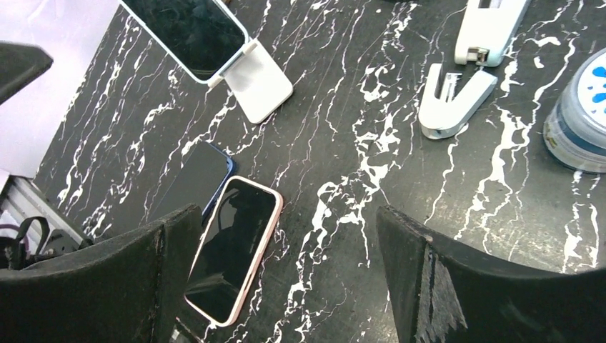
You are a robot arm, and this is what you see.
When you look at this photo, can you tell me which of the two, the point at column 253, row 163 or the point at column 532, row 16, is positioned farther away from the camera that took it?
The point at column 253, row 163, I'd say.
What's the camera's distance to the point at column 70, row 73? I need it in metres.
The point at column 70, row 73 sits about 0.620 m away.
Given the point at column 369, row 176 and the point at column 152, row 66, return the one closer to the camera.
Going with the point at column 369, row 176.
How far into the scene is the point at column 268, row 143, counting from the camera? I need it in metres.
0.363 m or so.
